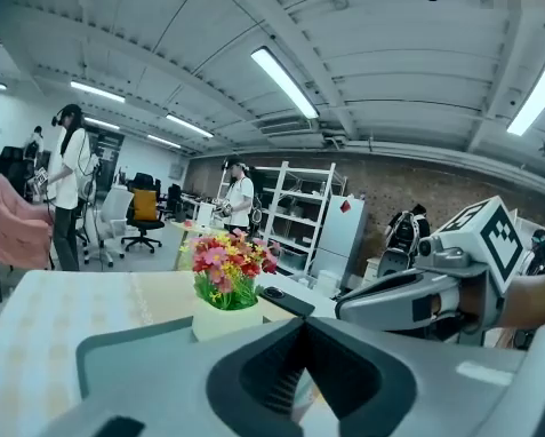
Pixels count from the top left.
distance camera the flower @ <229, 269>
Tell me briefly. Answer: About 0.25 metres from the camera.
Range to the point at <270, 160>? Tell me briefly. Answer: Roughly 4.34 metres.
I'm checking: the point at <142, 176> further than 1.1 metres from the camera? Answer: Yes.
Please report the distance between the lens and the point at <337, 248>. Tell me briefly. Answer: Roughly 2.35 metres from the viewpoint.
am i right that the point at <215, 156> is further from camera than the point at <215, 96> Answer: Yes.
the camera and the point at <407, 165> more than 1 metre apart? Answer: Yes.
Distance of the point at <344, 121> from the lens? Tell me briefly. Answer: Somewhere near 2.39 metres.
